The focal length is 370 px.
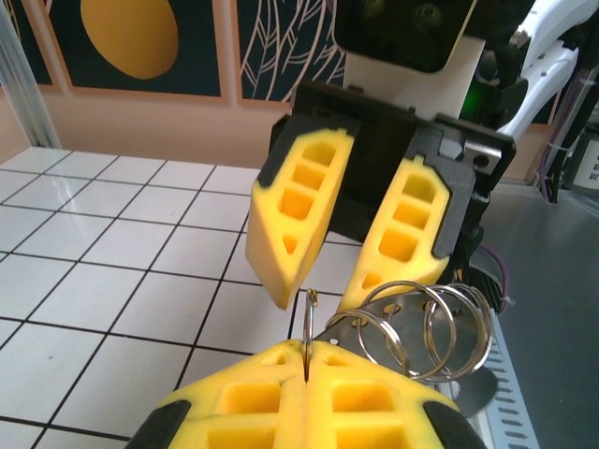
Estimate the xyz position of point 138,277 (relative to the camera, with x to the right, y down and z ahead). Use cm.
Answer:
(-20.6, 6.6, 47.7)

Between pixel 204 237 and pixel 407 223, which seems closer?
pixel 407 223

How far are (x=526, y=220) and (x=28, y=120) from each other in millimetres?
974

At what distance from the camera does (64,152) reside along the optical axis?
0.737 metres

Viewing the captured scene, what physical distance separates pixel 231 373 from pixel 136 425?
32.8 centimetres

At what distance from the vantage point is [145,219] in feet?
1.879

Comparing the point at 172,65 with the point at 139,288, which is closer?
the point at 139,288

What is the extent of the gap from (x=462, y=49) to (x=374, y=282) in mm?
85

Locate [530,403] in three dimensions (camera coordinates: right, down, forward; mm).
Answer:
(228, 174, 359)

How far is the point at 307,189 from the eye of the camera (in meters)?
0.123

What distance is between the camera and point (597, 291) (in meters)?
0.480

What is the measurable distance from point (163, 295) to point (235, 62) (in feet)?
1.438

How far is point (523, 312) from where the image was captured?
448 mm

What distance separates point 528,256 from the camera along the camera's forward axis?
52.9 centimetres

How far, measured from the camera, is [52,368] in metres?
0.373

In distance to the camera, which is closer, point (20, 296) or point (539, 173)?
point (20, 296)

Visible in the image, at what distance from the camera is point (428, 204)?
0.123 metres

